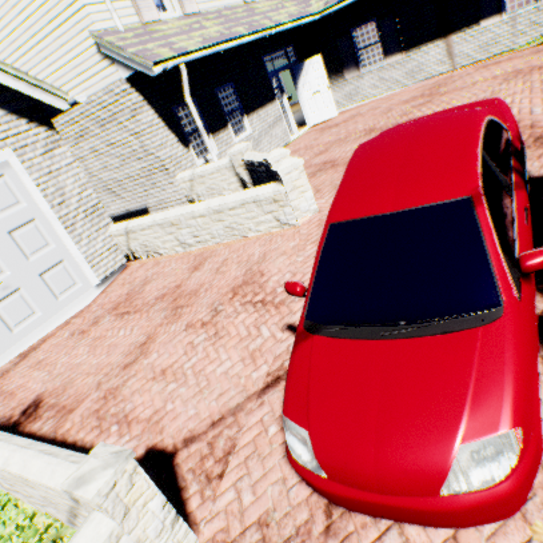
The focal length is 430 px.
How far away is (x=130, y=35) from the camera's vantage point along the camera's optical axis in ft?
34.5

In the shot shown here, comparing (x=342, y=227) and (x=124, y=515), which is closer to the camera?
(x=124, y=515)

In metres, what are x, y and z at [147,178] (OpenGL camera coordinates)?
(-3.35, 2.48, -11.94)

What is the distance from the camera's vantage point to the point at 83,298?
920 centimetres

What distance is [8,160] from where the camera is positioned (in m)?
8.31

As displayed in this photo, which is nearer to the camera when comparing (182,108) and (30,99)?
(30,99)

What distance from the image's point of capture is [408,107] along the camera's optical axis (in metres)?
12.8

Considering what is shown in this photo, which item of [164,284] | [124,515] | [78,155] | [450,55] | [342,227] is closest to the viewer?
[124,515]

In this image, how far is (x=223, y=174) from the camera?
10798 mm

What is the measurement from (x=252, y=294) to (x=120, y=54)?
23.3 feet

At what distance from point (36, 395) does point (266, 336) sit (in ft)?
13.3

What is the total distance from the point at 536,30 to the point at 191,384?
16083 mm

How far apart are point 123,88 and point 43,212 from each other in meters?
3.90

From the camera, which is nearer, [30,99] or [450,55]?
[30,99]

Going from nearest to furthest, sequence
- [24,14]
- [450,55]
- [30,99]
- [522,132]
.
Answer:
[522,132] < [30,99] < [24,14] < [450,55]

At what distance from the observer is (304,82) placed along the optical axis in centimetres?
1704

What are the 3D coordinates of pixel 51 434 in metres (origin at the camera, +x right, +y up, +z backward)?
(-2.98, -2.22, -5.67)

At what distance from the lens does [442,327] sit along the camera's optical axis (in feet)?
10.1

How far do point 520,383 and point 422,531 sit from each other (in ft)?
4.50

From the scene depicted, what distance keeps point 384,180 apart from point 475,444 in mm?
2412

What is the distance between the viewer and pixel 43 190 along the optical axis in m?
8.72

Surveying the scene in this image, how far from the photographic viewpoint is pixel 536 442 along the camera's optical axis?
8.66ft

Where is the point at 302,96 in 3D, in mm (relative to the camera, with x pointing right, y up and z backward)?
(1220, 6709, -17281)
